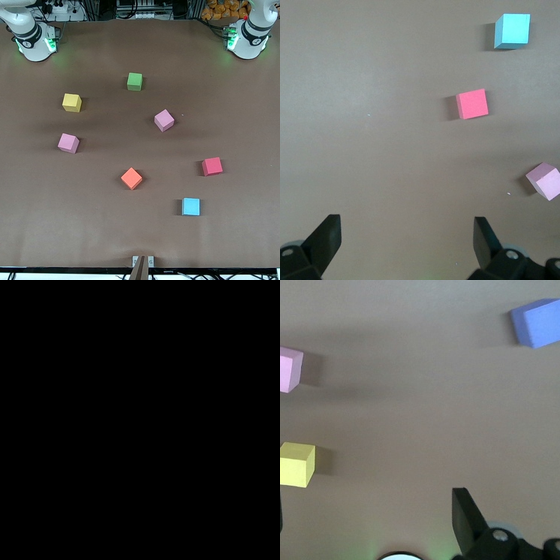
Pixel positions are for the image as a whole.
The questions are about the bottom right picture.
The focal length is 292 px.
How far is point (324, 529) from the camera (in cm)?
65.9
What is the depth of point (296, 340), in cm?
53.0
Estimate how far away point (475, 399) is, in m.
0.546
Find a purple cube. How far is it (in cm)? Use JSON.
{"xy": [541, 323], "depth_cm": 44.0}
